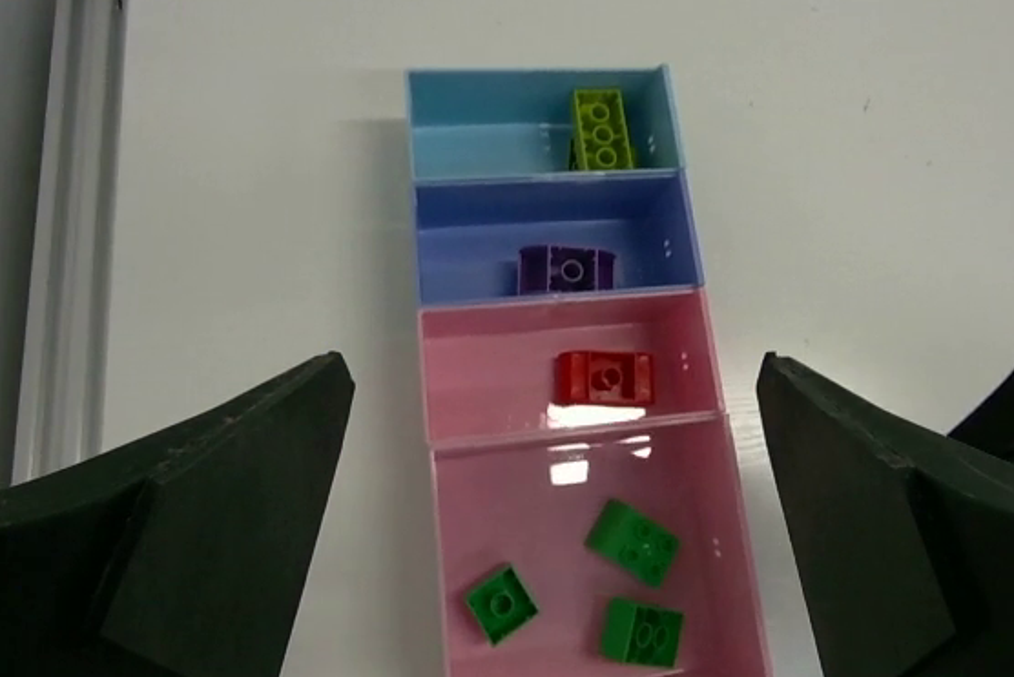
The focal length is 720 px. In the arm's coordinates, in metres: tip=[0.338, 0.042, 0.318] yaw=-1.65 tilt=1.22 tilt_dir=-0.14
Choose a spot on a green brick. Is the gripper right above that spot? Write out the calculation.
Green brick: at (642, 634)
Spot straight below the gripper: (487, 479)
Error right in the image ≈ 0.091 m
Error up in the image ≈ -0.087 m
Image right, in the arm's axes = (cos(yaw), sin(yaw)) = (cos(-1.65), sin(-1.65)) = (-0.079, -0.997)
Image up, in the arm's axes = (-sin(yaw), cos(yaw)) = (0.997, -0.079)
Move = error right × image right + error up × image up = 0.091 × (-0.079, -0.997) + (-0.087) × (0.997, -0.079) = (-0.094, -0.084) m
Target = tip + move = (0.338, 0.042) + (-0.094, -0.084) = (0.244, -0.042) m
Length of the move = √((-0.094)² + (-0.084)²) = 0.126 m
Lined up (within 0.02 m)? 0.126 ≥ 0.02, so no
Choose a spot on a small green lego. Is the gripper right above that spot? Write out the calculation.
Small green lego: at (622, 535)
Spot straight below the gripper: (487, 479)
Error right in the image ≈ 0.080 m
Error up in the image ≈ -0.033 m
Image right, in the arm's axes = (cos(yaw), sin(yaw)) = (cos(-1.65), sin(-1.65)) = (-0.079, -0.997)
Image up, in the arm's axes = (-sin(yaw), cos(yaw)) = (0.997, -0.079)
Move = error right × image right + error up × image up = 0.080 × (-0.079, -0.997) + (-0.033) × (0.997, -0.079) = (-0.039, -0.077) m
Target = tip + move = (0.338, 0.042) + (-0.039, -0.077) = (0.299, -0.035) m
Length of the move = √((-0.039)² + (-0.077)²) = 0.086 m
Lined up (within 0.02 m)? 0.086 ≥ 0.02, so no
